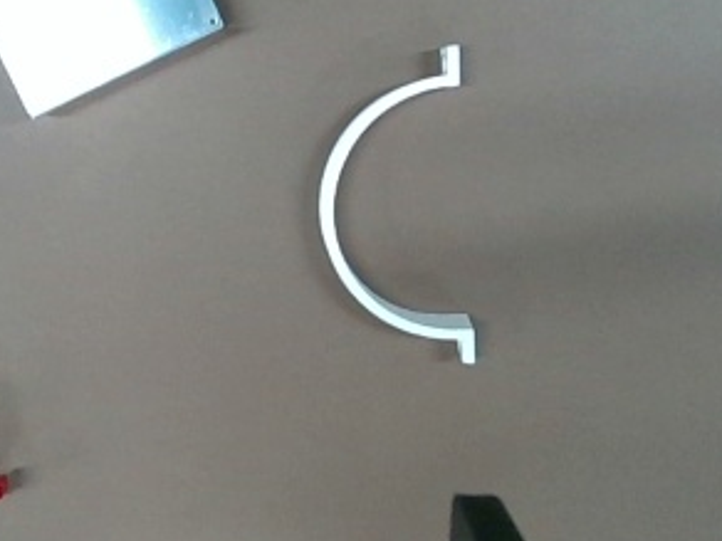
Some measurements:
> Along the viewing direction, how far away is the surface at x=584, y=85?
About 623 millimetres from the camera.
> Looking at this photo, what's the depth of the surface at x=500, y=70?
It's about 615 millimetres away.
> Please compare the surface at x=142, y=45 and the surface at x=384, y=507 and say which is nearer to the camera.
Going with the surface at x=142, y=45.
> the camera and the surface at x=505, y=8 less than 400 millimetres apart? Return a boolean.
false
> So how far away from us is the surface at x=463, y=70 in this picture?
Maybe 612 millimetres.
